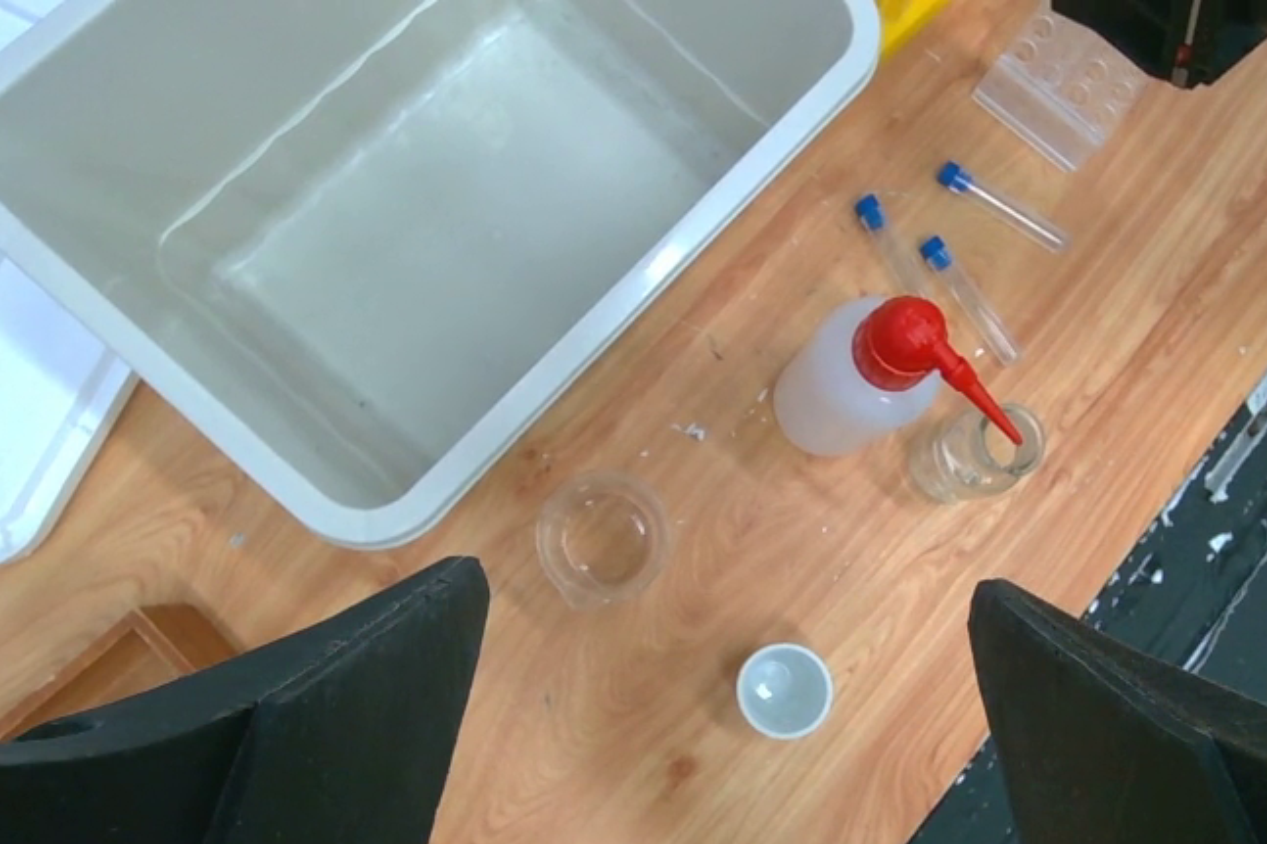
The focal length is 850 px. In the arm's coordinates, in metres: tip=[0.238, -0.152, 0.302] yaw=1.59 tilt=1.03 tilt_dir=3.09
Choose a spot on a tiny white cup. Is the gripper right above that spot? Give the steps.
Tiny white cup: at (784, 690)
Spot straight below the gripper: (667, 599)
Gap right in the picture: about 0.057 m
Gap up in the picture: about -0.043 m
Picture right, in the arm's axes = (cos(yaw), sin(yaw)) = (cos(1.59), sin(1.59)) = (-0.019, 1.000)
Picture up, in the arm's axes = (-sin(yaw), cos(yaw)) = (-1.000, -0.019)
Move = gap right * picture right + gap up * picture up = 0.057 * (-0.019, 1.000) + (-0.043) * (-1.000, -0.019) = (0.042, 0.058) m
Goal = tip + move = (0.238, -0.152) + (0.042, 0.058) = (0.280, -0.094) m
Distance to move = sqrt(0.042^2 + 0.058^2) = 0.072 m
Lined up (within 0.02 m)? 0.072 >= 0.02, so no
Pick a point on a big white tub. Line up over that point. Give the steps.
Big white tub: at (431, 255)
Spot straight below the gripper: (667, 599)
Gap right in the picture: about -0.127 m
Gap up in the picture: about 0.172 m
Picture right, in the arm's axes = (cos(yaw), sin(yaw)) = (cos(1.59), sin(1.59)) = (-0.019, 1.000)
Picture up, in the arm's axes = (-sin(yaw), cos(yaw)) = (-1.000, -0.019)
Move = gap right * picture right + gap up * picture up = -0.127 * (-0.019, 1.000) + 0.172 * (-1.000, -0.019) = (-0.170, -0.130) m
Goal = tip + move = (0.238, -0.152) + (-0.170, -0.130) = (0.068, -0.282) m
Distance to move = sqrt((-0.170)^2 + (-0.130)^2) = 0.214 m
Lined up before the move (within 0.02 m)? 0.214 >= 0.02, so no
